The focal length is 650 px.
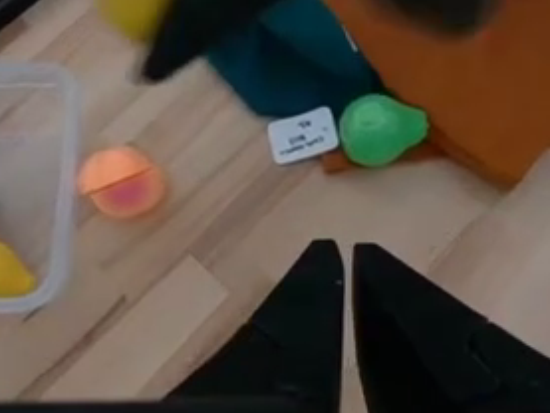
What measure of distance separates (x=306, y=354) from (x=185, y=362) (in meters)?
0.39

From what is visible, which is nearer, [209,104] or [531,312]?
[531,312]

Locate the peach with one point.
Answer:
(122,179)

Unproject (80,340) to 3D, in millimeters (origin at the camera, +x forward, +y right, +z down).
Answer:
(445, -132, 90)

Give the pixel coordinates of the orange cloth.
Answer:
(545, 38)

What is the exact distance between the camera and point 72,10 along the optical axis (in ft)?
1.76

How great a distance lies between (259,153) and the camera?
48.5 centimetres

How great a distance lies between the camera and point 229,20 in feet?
0.69

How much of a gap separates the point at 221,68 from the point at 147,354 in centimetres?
22.1

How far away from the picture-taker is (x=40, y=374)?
43.8cm

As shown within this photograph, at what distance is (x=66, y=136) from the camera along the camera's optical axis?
423 millimetres

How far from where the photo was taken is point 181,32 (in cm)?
21.1

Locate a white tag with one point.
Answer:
(300, 134)

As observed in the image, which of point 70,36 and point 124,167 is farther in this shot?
point 70,36

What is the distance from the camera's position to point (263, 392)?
6.1cm

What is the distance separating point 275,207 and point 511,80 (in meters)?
0.20

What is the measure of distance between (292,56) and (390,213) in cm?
13.8

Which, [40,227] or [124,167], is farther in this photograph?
[40,227]

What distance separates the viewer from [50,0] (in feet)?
1.77

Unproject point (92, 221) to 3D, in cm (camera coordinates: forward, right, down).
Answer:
(47.2, -13.3, 1.0)
